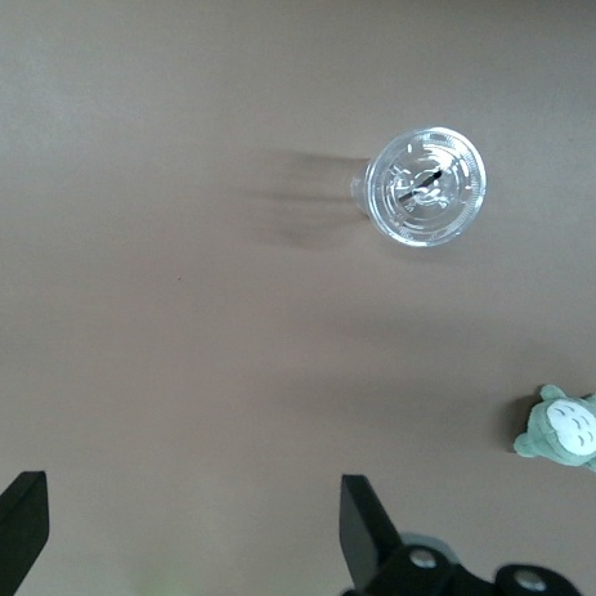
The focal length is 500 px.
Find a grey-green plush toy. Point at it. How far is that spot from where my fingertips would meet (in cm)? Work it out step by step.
Where the fingertips would meet: at (199, 487), depth ≈ 16.4 cm
Grey-green plush toy: at (570, 433), depth ≈ 55.1 cm
Ahead = object depth − fingertip depth = 55.1 − 16.4 = 38.7 cm
Right of the fingertips ≈ 38.9 cm
Down from the fingertips ≈ 8.3 cm
Distance = √(ahead² + right² + down²) = √(38.7² + 38.9² + 8.3²) = 55.5 cm
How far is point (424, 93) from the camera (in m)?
0.529
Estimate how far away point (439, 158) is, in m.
0.405
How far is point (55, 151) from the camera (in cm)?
54.2
